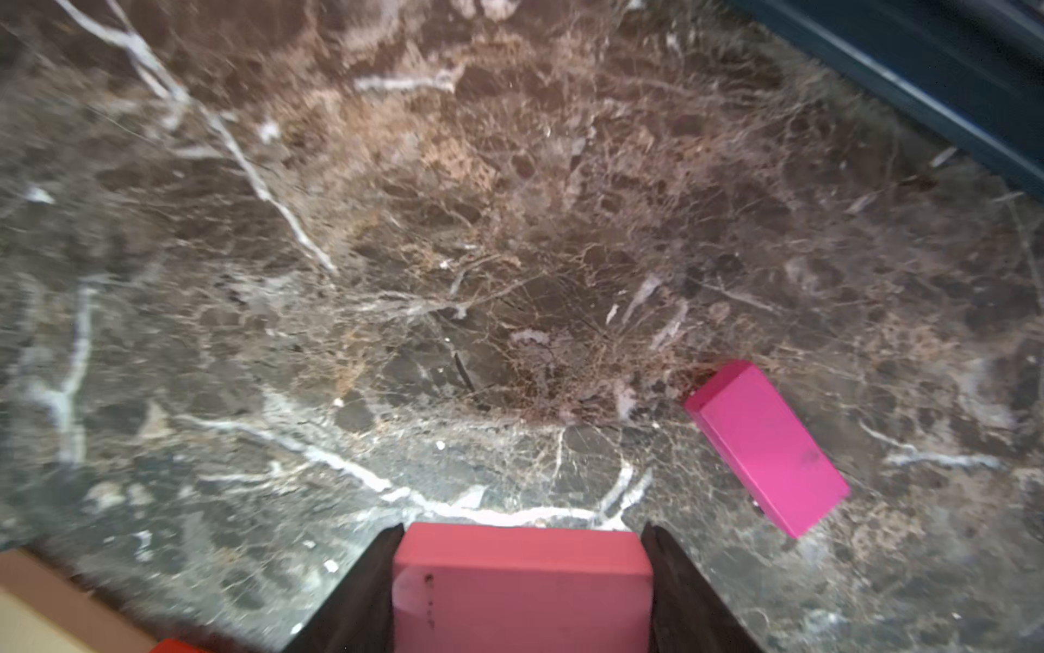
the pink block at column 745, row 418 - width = 3.1 cm.
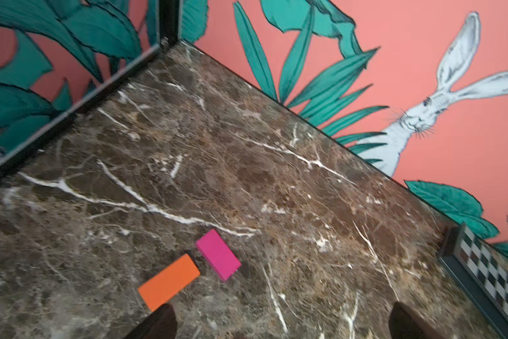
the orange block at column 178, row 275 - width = 3.0 cm.
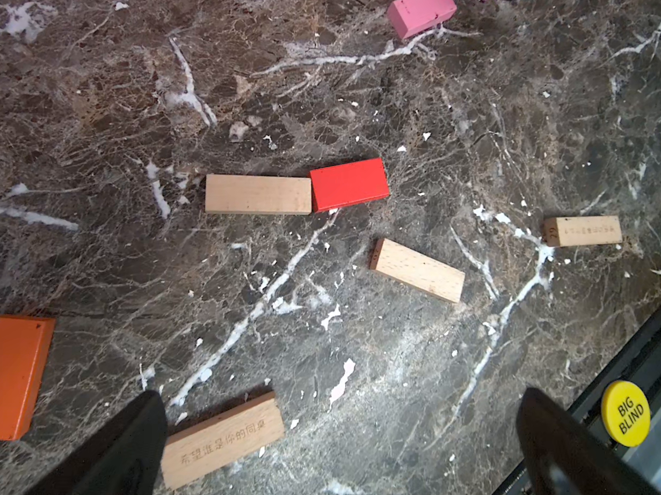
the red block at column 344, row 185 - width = 3.0 cm.
